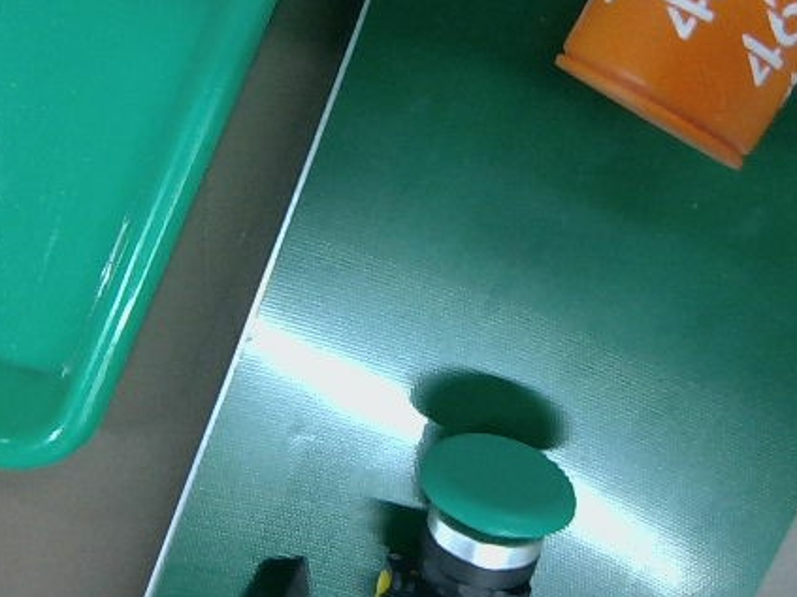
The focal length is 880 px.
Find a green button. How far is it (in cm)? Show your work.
Position in the image: (490, 483)
Opposite edges: (428, 454), (570, 520)
Apparent size = sqrt((570 - 428)^2 + (520 - 454)^2) = 157 px
True size ≈ 3.7 cm
Distance = focal length * true size / apparent size = 880 * 3.7 / 157 = 20.7 cm
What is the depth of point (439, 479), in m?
0.205
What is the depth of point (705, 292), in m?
0.218
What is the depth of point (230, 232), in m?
0.277
